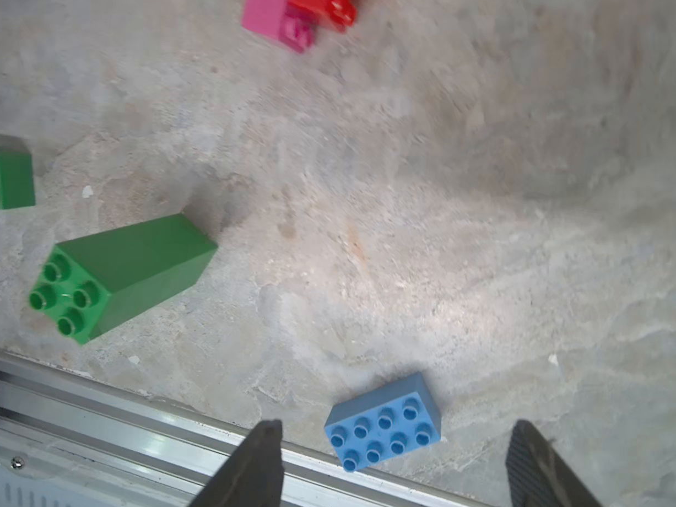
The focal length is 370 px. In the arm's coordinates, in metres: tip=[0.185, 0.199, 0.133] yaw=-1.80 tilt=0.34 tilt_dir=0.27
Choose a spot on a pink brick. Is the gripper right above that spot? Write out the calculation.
Pink brick: pixel (266, 19)
Spot straight below the gripper: (431, 277)
Error right in the picture ≈ -0.078 m
Error up in the picture ≈ 0.123 m
Picture right, in the arm's axes = (cos(yaw), sin(yaw)) = (cos(-1.80), sin(-1.80)) = (-0.227, -0.974)
Picture up, in the arm's axes = (-sin(yaw), cos(yaw)) = (0.974, -0.227)
Move = error right × picture right + error up × picture up = -0.078 × (-0.227, -0.974) + 0.123 × (0.974, -0.227) = (0.138, 0.048) m
Goal = tip + move = (0.185, 0.199) + (0.138, 0.048) = (0.323, 0.247) m
Distance to move = √(0.138² + 0.048²) = 0.146 m
Lined up (within 0.02 m)? 0.146 ≥ 0.02, so no
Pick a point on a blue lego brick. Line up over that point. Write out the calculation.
Blue lego brick: pixel (383, 423)
Spot straight below the gripper: (431, 277)
Error right in the picture ≈ -0.025 m
Error up in the picture ≈ -0.079 m
Picture right, in the arm's axes = (cos(yaw), sin(yaw)) = (cos(-1.80), sin(-1.80)) = (-0.227, -0.974)
Picture up, in the arm's axes = (-sin(yaw), cos(yaw)) = (0.974, -0.227)
Move = error right × picture right + error up × picture up = -0.025 × (-0.227, -0.974) + (-0.079) × (0.974, -0.227) = (-0.071, 0.042) m
Goal = tip + move = (0.185, 0.199) + (-0.071, 0.042) = (0.114, 0.241) m
Distance to move = √((-0.071)² + 0.042²) = 0.082 m
Lined up before the move (within 0.02 m)? 0.082 ≥ 0.02, so no
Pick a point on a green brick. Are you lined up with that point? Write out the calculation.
Green brick: pixel (108, 274)
Spot straight below the gripper: (431, 277)
Error right in the picture ≈ -0.141 m
Error up in the picture ≈ 0.015 m
Picture right, in the arm's axes = (cos(yaw), sin(yaw)) = (cos(-1.80), sin(-1.80)) = (-0.227, -0.974)
Picture up, in the arm's axes = (-sin(yaw), cos(yaw)) = (0.974, -0.227)
Move = error right × picture right + error up × picture up = -0.141 × (-0.227, -0.974) + 0.015 × (0.974, -0.227) = (0.047, 0.134) m
Goal = tip + move = (0.185, 0.199) + (0.047, 0.134) = (0.232, 0.333) m
Distance to move = √(0.047² + 0.134²) = 0.142 m
Lined up (within 0.02 m)? 0.142 ≥ 0.02, so no
